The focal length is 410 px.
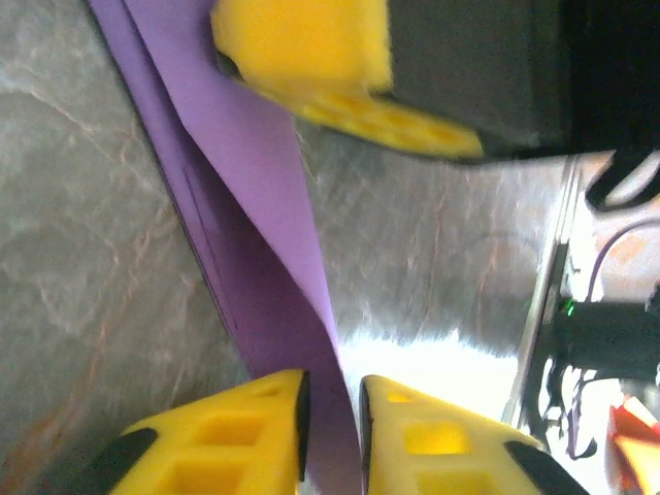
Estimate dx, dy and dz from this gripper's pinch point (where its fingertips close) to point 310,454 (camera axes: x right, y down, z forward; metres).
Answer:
(-0.005, 0.021, 0.016)

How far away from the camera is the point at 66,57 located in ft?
0.228

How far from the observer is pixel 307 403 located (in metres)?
0.093

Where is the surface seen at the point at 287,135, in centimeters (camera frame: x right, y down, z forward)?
(-1.0, -2.9, 10.5)

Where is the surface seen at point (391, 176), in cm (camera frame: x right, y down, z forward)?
(2.5, -2.7, 15.3)

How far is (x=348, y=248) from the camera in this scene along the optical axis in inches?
5.11

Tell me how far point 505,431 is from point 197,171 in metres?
0.076

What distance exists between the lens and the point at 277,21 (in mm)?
78

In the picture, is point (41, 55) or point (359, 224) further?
point (359, 224)

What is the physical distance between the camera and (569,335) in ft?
1.065

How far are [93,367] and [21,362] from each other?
0.43 inches

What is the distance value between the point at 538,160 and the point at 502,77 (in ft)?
0.103

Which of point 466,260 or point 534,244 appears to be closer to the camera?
point 466,260

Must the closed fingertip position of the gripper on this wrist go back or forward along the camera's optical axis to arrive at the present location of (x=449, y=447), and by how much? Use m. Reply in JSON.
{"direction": "back", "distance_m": 0.023}

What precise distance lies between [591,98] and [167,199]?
0.092 meters

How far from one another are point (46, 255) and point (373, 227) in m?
0.099

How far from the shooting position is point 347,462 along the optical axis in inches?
4.42

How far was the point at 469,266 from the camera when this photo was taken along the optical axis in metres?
0.213

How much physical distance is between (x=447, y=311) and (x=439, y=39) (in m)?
0.137

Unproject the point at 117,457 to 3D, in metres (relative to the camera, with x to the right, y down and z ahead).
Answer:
(-0.031, 0.031, 0.060)

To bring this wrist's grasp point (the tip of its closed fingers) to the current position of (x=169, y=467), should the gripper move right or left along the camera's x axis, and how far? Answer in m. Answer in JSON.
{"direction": "left", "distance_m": 0.024}

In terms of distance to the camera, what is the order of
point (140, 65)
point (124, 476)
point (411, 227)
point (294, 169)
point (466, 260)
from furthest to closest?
1. point (466, 260)
2. point (411, 227)
3. point (294, 169)
4. point (140, 65)
5. point (124, 476)

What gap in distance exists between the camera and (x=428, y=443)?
0.236 feet

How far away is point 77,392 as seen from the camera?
0.068 m

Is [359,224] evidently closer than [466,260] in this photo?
Yes

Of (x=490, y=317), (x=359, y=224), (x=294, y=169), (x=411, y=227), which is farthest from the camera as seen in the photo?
(x=490, y=317)

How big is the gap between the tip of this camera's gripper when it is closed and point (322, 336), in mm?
19
